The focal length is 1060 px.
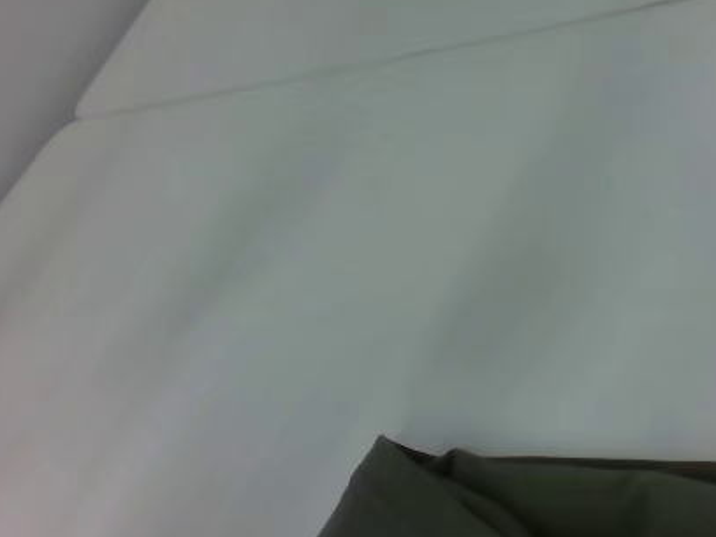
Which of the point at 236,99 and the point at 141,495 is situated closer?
the point at 141,495

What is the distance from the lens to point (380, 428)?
40.9 centimetres

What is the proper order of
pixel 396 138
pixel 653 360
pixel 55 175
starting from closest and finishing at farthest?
pixel 653 360, pixel 396 138, pixel 55 175

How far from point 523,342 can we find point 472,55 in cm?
20.3

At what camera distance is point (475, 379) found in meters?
0.39

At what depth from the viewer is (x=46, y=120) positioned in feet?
3.03

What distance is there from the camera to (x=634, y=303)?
14.30 inches

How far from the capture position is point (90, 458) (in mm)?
541

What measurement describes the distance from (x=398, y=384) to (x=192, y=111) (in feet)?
1.24

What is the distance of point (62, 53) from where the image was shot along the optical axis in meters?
0.93

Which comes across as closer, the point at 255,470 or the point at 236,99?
the point at 255,470

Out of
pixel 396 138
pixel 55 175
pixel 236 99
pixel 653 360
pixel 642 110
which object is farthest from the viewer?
pixel 55 175

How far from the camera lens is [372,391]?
42.7 centimetres

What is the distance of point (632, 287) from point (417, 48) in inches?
10.07

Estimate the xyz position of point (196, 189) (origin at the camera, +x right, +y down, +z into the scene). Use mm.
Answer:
(-98, -48, 657)

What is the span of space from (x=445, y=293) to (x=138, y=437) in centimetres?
18.2

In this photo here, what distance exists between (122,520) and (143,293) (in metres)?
0.16

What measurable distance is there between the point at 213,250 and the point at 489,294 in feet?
0.72

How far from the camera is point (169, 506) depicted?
0.47m

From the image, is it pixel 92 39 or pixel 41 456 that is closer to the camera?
pixel 41 456

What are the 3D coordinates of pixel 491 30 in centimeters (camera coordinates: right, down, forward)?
(6.8, -12.1, 54.0)

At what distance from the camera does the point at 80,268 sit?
0.70 meters

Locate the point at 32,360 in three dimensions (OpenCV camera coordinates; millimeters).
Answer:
(-195, 55, 658)
